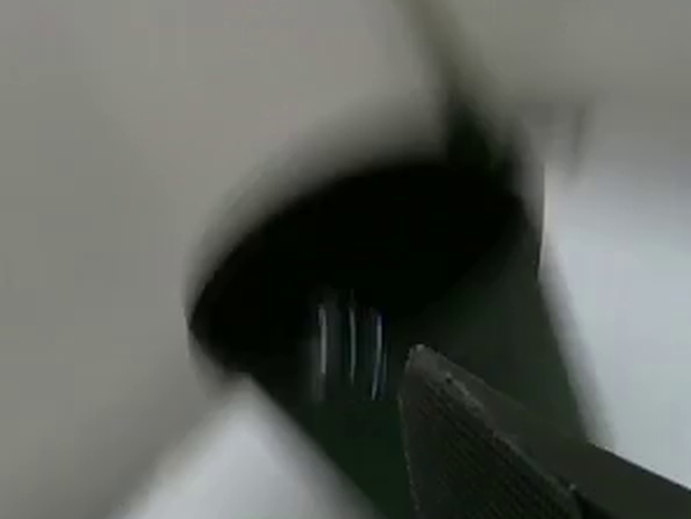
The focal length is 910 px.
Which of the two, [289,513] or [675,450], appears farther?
[289,513]

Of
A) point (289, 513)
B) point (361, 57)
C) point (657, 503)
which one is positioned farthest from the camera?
point (361, 57)

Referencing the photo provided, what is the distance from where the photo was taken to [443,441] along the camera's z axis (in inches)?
5.21

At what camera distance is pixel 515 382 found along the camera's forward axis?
57.1 cm

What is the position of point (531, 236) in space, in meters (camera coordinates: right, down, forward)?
(0.104, -0.013, 0.549)

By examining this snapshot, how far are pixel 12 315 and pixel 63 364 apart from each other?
0.270 ft

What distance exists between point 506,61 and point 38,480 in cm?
67.0

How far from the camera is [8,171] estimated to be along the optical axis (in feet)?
2.53

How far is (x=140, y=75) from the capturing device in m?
0.83

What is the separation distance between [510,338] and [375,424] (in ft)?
0.30

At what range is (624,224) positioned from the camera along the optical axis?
79.9cm

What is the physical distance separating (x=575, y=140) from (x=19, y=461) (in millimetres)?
621

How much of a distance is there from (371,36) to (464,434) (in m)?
0.92

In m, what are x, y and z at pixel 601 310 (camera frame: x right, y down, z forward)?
(0.195, 0.040, 0.751)

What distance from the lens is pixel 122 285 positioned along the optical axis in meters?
0.89

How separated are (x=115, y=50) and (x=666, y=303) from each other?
502mm

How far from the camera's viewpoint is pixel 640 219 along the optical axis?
795 millimetres

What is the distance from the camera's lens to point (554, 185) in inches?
34.08

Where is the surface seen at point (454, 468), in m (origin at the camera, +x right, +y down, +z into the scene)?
(0.014, 0.028, 0.127)

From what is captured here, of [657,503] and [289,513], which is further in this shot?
[289,513]

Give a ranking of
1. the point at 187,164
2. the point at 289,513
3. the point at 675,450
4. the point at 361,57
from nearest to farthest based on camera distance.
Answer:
1. the point at 675,450
2. the point at 289,513
3. the point at 187,164
4. the point at 361,57

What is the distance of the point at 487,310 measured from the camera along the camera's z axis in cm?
52.4

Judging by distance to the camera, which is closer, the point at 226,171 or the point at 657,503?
the point at 657,503
